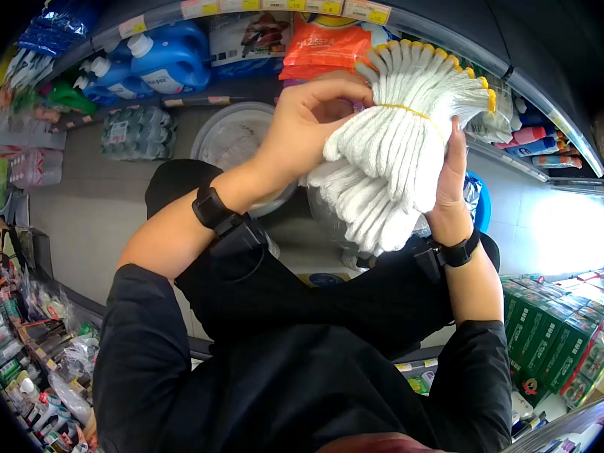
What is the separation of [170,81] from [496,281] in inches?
34.45

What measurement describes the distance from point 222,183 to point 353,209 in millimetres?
141

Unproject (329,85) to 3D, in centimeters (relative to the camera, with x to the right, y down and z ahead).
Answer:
(2.3, -12.6, 17.8)

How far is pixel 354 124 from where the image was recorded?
181mm

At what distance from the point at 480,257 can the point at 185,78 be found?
0.818m

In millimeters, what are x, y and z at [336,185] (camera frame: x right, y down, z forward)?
(34, -40, 226)

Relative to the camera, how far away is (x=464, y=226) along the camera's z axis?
0.251 m

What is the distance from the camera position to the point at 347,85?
17.9cm

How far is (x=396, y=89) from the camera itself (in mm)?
163

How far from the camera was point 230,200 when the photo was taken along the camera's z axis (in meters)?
0.239

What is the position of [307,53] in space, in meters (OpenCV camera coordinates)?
(0.007, -0.387, 0.411)

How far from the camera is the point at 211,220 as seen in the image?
25.1 centimetres

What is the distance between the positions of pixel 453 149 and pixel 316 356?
297 millimetres

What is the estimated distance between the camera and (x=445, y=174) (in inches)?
8.69

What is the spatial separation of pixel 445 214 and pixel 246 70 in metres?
0.657

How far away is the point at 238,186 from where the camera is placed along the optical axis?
23.4cm

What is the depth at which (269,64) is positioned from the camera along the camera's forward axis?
0.548 metres
